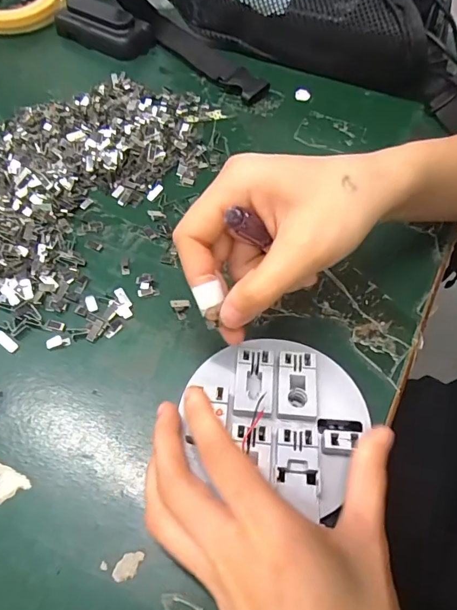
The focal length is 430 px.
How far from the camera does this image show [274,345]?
257 mm

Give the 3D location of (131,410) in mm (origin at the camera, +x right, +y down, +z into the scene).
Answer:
(-58, 63, 250)

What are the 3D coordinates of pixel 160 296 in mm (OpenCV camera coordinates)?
(-46, -5, 293)

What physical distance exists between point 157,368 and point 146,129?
22.0cm

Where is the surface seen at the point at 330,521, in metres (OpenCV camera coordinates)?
(0.050, 0.106, 0.203)

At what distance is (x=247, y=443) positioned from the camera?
0.709 ft

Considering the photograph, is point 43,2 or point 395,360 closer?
point 395,360

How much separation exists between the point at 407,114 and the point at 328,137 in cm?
8.8

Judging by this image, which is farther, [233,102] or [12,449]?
[233,102]

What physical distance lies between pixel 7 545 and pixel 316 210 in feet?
0.729

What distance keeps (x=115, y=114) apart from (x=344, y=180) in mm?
271

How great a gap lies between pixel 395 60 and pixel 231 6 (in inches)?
6.45

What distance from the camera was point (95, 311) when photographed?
0.284 meters

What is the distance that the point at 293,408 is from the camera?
9.03 inches

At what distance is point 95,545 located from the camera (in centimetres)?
20.7

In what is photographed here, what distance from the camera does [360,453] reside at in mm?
197

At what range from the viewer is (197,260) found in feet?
0.692

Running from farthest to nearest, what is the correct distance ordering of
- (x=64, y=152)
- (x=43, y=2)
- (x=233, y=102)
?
(x=43, y=2) > (x=233, y=102) > (x=64, y=152)

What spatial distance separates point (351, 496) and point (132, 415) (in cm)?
12.9

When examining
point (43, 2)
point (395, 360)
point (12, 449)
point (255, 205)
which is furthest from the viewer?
point (43, 2)

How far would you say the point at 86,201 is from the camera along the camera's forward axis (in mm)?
339

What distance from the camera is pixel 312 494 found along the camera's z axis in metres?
0.210

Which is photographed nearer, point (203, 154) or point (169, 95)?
point (203, 154)
